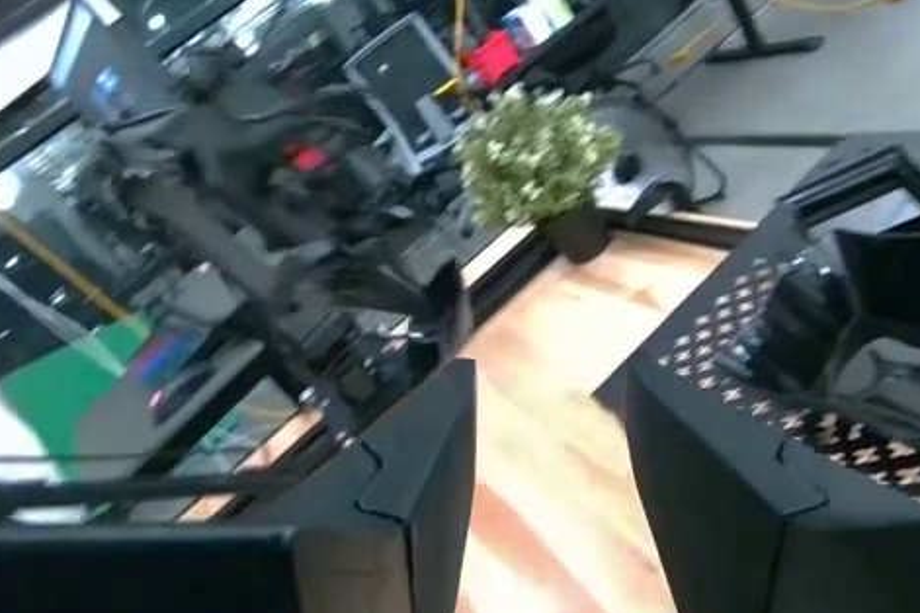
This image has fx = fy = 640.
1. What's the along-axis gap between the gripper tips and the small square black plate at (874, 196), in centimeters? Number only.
20.8
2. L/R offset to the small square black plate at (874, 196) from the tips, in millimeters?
173 to the right
